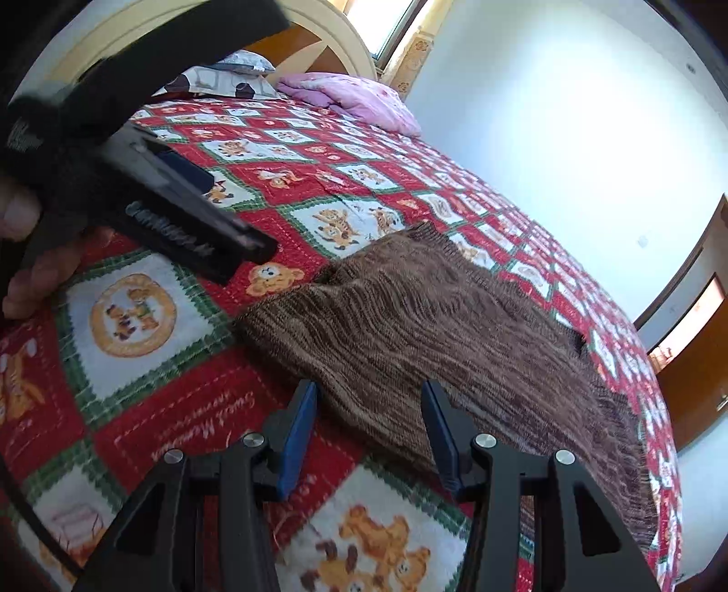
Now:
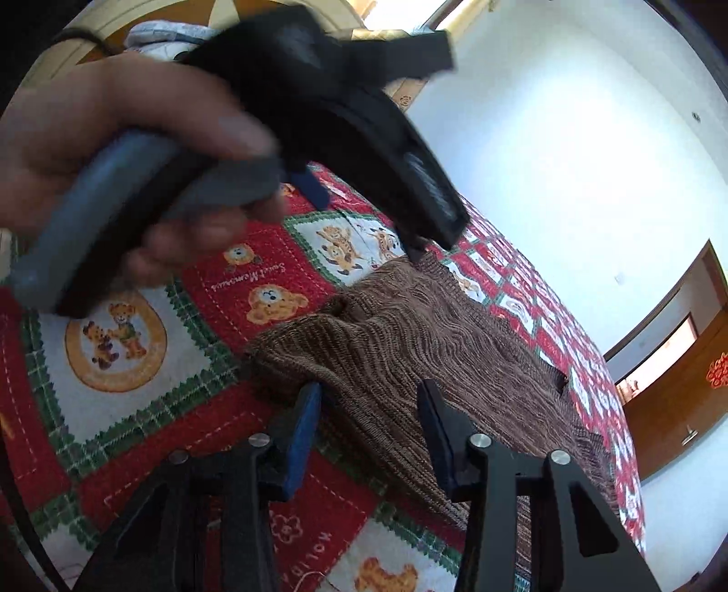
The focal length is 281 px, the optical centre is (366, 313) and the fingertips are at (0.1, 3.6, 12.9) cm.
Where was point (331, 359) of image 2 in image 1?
[318, 321]
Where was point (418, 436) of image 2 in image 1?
[411, 388]
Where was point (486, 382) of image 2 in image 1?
[489, 339]
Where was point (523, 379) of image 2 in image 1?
[531, 336]
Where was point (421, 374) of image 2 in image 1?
[410, 331]
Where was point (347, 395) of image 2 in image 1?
[331, 346]
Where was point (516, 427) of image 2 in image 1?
[521, 381]
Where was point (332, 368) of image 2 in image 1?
[320, 328]
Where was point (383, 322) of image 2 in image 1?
[366, 284]
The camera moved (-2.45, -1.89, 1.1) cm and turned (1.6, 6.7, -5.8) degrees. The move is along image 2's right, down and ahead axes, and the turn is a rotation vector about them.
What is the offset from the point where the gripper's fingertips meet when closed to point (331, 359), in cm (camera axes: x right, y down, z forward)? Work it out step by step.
In image 1: (318, 321)
Lens distortion: small
Without the rotation = (318, 321) rotated by (-1.6, -6.7, 5.8) degrees = (282, 322)
Shift in x = 282 − 331 = -49 px
Pixels from centre = 282 − 366 = -84 px
Depth = (focal length × move right − pixels from centre × move ahead) / shift = (281 × (-2.45) − (-84) × 1.1) / (-49) = (-688.45 − (-92.4)) / (-49) = -596.05 / (-49) = 12.2 cm
Right of the camera = (x − centre x) × depth / focal length = (331 − 366) × 12.2 / 281 = -1.5 cm
Down from the camera = (y − centre y) × depth / focal length = (359 − 313) × 12.2 / 281 = 2.0 cm
From the fingertips = (right, down, depth) − fingertips = (-1.5, 2.0, 12.2) − (0.1, 3.6, 12.9) = (-1.6, -1.6, -0.7) cm
Between the fingers? maybe
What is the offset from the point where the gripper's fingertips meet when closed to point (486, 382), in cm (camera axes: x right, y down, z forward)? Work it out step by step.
In image 1: (489, 339)
Lens distortion: too large to triangulate
Depth by eye ≈ 18.9 cm
Right of the camera ≈ 8.8 cm
Down from the camera ≈ 5.1 cm
From the fingertips = (right, down, depth) − fingertips = (8.8, 5.1, 18.9) − (0.1, 3.6, 12.9) = (8.7, 1.5, 6.0) cm
Between the fingers? no
